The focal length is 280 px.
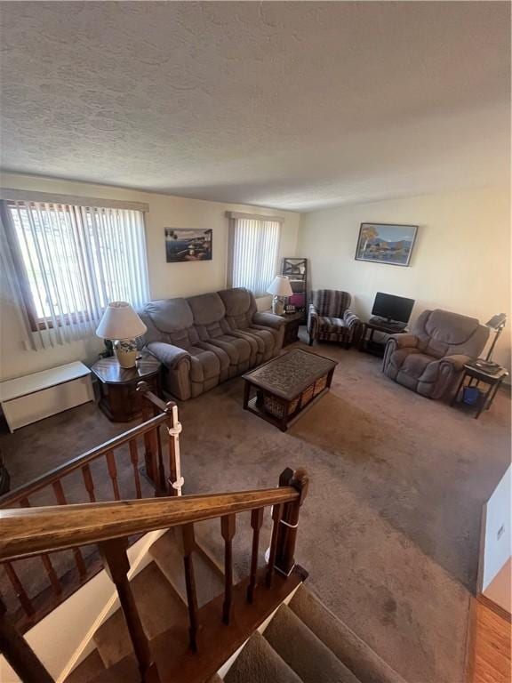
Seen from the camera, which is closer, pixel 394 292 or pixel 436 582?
pixel 436 582

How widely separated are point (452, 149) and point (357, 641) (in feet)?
11.1

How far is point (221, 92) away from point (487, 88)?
1267mm

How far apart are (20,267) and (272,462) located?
2.80 m

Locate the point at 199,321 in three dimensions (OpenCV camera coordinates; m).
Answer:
(-0.78, -0.28, 3.88)

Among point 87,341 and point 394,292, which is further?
point 394,292

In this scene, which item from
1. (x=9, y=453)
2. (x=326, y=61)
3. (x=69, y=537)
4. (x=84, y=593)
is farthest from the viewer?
(x=9, y=453)

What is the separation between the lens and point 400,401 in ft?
11.6

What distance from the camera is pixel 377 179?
3.20 m

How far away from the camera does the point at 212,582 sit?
5.00 ft

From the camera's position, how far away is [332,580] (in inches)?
66.6

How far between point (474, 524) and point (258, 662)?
1.92 metres

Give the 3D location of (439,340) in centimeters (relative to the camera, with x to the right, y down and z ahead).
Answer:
(262, -2, 398)

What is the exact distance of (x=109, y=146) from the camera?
169 centimetres

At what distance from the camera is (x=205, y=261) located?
165 inches

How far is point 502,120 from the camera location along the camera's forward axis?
175 centimetres

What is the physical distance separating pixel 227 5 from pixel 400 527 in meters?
2.84

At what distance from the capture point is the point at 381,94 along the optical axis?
4.36 feet

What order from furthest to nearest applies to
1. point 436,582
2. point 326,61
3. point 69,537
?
point 436,582, point 326,61, point 69,537

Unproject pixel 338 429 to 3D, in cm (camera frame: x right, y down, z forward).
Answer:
(87, 93, 296)

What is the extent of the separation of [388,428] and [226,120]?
3087mm

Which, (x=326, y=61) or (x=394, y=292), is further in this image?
(x=394, y=292)

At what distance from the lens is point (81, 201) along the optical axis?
2658mm
